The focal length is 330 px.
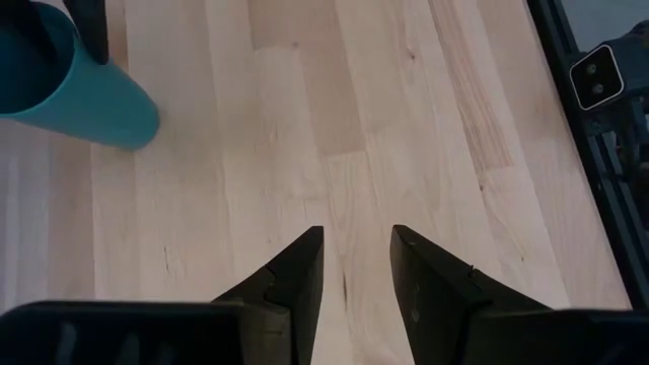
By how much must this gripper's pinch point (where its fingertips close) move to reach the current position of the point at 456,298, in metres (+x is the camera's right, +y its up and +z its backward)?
(0.014, -0.002, 0.048)

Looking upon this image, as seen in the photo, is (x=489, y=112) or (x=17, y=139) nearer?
(x=489, y=112)

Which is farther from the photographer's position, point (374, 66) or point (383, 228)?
point (374, 66)

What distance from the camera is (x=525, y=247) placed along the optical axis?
11.18 inches

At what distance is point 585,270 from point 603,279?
0.050 ft

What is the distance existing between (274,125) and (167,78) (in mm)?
132

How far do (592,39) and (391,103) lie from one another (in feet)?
0.662

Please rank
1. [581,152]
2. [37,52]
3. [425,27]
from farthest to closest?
[425,27]
[581,152]
[37,52]

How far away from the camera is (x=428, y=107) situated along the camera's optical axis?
316 millimetres

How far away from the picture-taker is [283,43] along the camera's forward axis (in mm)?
344

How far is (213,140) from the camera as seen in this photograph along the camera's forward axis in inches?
12.99

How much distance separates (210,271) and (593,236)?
0.342m

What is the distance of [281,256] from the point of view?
8.2 cm

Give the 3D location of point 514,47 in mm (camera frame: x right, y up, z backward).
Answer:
(185, 137, -321)

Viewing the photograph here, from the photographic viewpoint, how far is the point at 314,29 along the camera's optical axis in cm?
34.4

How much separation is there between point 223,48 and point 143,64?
0.091m

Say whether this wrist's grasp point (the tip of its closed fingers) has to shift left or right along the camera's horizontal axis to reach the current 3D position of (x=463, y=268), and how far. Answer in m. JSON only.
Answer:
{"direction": "right", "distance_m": 0.021}

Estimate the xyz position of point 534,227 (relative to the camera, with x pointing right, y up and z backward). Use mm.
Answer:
(183, -37, -287)

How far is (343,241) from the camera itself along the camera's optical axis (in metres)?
0.299

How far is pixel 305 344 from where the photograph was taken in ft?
0.249

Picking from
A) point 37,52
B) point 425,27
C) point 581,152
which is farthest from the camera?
point 425,27

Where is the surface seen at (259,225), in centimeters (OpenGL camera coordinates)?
(-6.4, -3.7, -30.9)

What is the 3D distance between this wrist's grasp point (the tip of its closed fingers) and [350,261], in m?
0.192

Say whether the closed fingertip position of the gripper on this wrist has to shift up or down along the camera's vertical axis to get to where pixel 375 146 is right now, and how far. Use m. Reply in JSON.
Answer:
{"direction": "up", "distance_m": 0.057}

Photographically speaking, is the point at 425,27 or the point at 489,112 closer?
the point at 489,112

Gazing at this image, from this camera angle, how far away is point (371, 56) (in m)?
0.332

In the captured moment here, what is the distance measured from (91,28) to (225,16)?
0.547 ft
